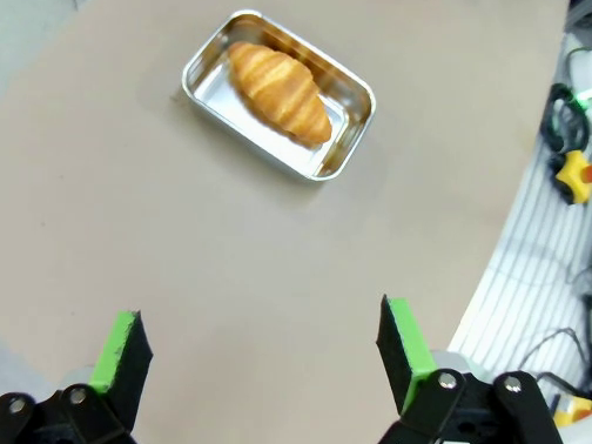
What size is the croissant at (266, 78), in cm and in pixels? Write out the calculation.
True size ≈ 14.0 cm
Edge pixels: (229, 50), (330, 127)
Size in the image = √((330 - 229)² + (127 - 50)²) = 127 px
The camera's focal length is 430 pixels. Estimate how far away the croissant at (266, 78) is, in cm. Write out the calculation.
Distance = focal length · true size / size in the image = 430 · 14.0 / 127 = 47.4 cm
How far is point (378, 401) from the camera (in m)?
0.43
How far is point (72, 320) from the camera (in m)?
0.39
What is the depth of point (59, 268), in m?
0.40
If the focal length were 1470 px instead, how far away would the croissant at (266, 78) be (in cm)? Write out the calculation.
Distance = focal length · true size / size in the image = 1470 · 14.0 / 127 = 162.0 cm
